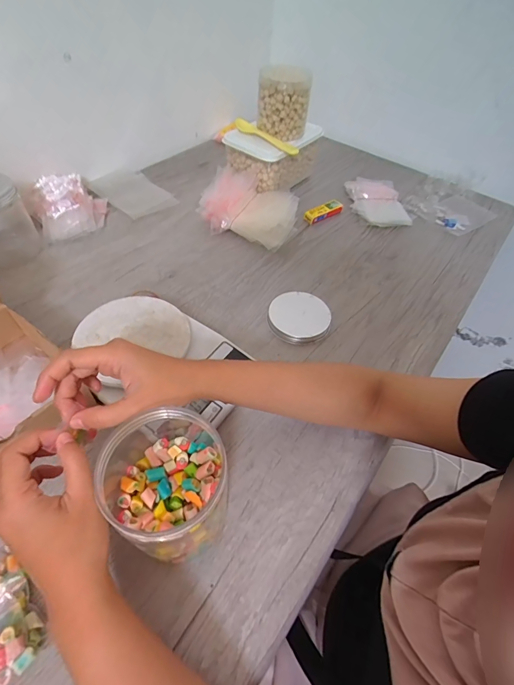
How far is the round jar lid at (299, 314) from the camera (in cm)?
49.5
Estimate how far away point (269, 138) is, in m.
0.63
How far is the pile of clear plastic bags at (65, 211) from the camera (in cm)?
59.6
